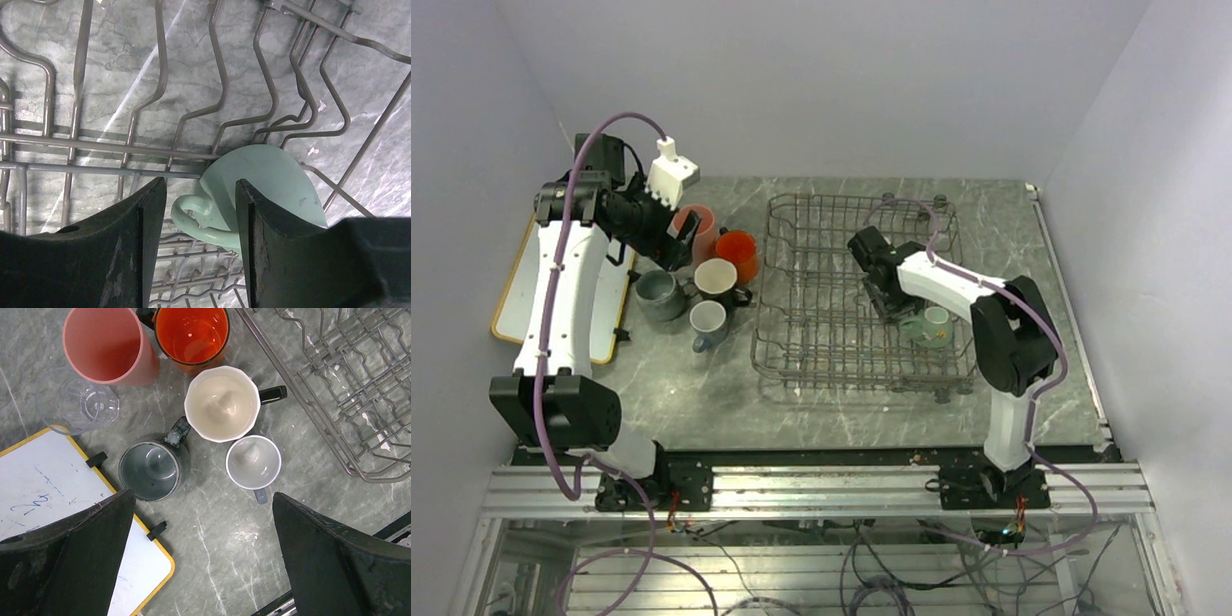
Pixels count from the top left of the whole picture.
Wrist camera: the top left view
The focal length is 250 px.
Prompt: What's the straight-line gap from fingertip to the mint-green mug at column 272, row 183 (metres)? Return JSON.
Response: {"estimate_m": 0.039}

